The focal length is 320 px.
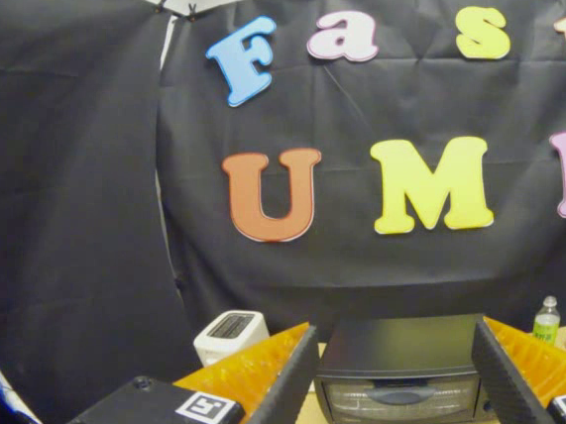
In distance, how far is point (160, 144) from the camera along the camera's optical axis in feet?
3.415

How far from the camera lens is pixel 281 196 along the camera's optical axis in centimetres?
94.1

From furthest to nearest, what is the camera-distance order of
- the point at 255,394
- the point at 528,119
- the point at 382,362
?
1. the point at 528,119
2. the point at 382,362
3. the point at 255,394

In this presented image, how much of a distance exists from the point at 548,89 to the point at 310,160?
31.52 inches

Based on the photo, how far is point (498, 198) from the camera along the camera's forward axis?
73.9 centimetres

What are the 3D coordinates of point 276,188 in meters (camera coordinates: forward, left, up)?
(0.946, 0.022, 0.077)

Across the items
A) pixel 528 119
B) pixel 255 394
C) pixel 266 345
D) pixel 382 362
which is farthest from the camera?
pixel 528 119

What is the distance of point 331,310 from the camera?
893mm

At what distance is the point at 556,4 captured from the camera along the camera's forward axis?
0.604 m

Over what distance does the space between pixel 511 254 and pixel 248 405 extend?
0.896 metres

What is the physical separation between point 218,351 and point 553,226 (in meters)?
0.949

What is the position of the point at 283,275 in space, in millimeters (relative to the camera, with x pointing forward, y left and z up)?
(935, 8, -214)

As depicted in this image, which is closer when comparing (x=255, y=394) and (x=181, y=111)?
(x=255, y=394)

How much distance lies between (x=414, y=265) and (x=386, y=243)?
0.361 ft

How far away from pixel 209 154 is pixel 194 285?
49.2 cm

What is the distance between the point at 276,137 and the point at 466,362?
82.7cm

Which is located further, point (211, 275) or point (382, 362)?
point (211, 275)

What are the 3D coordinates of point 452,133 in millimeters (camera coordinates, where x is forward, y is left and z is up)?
(784, -466, 261)

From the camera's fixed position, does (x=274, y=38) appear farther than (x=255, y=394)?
Yes

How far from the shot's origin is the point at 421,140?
2.673ft

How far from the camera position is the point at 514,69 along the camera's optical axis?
2.299 feet

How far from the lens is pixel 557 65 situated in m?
0.636

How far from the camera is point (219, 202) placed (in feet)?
3.275
